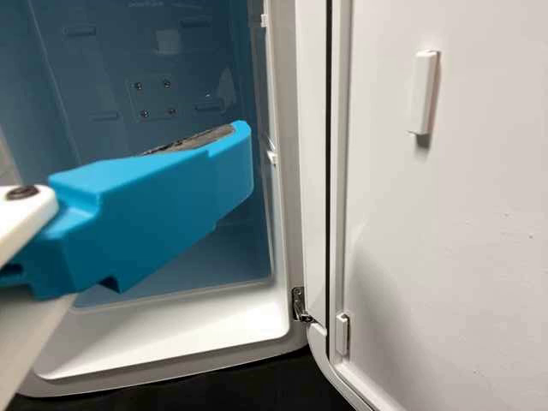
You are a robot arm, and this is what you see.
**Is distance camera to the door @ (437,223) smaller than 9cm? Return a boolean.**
false

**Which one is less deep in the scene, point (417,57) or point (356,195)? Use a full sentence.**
In this photo, of point (417,57) and point (356,195), the one closer to the camera is point (417,57).

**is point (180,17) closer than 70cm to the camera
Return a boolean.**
true

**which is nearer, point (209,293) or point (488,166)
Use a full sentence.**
Between point (209,293) and point (488,166), the one more in the foreground is point (488,166).

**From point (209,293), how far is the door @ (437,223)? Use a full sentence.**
Between point (209,293) and the door @ (437,223), the distance is 26.5cm.

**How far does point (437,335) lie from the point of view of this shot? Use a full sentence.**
Looking through the camera, point (437,335) is about 20.5cm away.

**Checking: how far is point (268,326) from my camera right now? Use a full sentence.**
The camera is separated from point (268,326) by 34.4cm.

